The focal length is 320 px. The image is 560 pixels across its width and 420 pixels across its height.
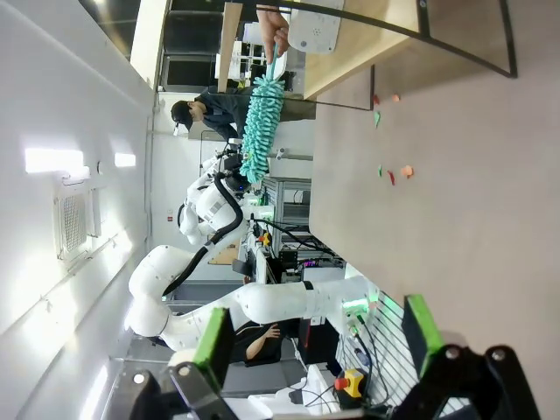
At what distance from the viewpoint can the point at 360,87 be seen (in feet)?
2.302

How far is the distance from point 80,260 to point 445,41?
3287 mm

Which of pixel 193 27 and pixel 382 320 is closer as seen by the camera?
pixel 382 320

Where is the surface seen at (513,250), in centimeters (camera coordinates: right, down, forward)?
(28.4, 3.8, 30.3)

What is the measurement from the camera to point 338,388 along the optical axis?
904 mm

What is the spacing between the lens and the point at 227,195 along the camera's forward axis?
0.869 meters

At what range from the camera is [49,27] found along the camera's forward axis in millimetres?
1691

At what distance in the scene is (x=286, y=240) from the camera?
7.646ft

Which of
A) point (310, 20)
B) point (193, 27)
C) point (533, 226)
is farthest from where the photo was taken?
point (193, 27)

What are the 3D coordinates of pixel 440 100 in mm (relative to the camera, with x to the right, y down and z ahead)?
(261, -186, 428)

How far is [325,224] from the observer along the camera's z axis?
93.6 cm

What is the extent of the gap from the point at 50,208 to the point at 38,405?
159.6 cm

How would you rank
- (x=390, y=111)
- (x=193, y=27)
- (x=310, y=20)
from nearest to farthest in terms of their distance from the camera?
(x=310, y=20), (x=390, y=111), (x=193, y=27)

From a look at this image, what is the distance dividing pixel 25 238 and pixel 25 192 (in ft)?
1.076

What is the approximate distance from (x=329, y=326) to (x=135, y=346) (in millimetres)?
3047

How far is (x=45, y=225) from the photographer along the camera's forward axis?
2101 millimetres

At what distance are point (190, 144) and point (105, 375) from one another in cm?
418.6

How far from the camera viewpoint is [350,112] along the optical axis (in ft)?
2.523

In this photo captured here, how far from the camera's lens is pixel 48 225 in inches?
84.69

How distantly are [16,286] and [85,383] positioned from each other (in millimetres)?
1520

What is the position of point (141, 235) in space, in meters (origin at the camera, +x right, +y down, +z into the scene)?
(-2.302, 0.290, 5.210)

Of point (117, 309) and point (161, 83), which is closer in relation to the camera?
point (117, 309)

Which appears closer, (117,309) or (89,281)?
(89,281)
